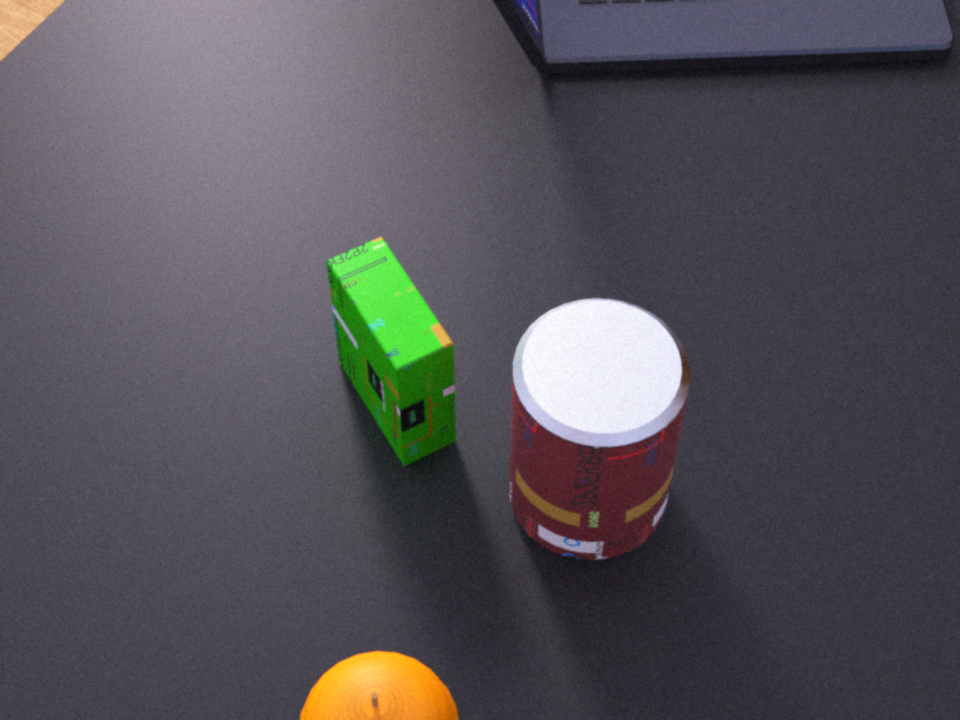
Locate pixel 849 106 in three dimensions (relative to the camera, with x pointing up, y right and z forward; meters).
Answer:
(0.140, 0.204, 0.910)

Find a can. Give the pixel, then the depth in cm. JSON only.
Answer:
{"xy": [595, 427], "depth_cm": 66.7}

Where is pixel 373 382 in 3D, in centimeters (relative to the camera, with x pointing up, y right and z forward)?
(-1.0, -4.9, 76.5)

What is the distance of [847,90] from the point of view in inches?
36.10

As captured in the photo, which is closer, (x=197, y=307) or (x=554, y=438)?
(x=554, y=438)

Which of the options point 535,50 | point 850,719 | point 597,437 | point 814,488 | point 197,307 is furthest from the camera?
point 535,50

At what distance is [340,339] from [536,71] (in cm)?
22.6

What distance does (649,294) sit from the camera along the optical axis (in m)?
0.84

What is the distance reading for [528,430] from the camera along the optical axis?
2.252ft

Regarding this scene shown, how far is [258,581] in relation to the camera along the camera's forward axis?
75.0cm

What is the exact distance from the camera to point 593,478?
68.8 centimetres

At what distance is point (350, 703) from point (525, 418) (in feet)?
0.44

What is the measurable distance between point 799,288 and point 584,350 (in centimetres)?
19.8

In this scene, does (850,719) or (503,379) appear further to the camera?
(503,379)

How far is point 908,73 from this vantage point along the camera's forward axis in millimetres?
924

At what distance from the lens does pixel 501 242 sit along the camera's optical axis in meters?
0.86

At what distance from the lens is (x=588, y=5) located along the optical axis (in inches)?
36.89

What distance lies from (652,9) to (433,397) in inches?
12.19
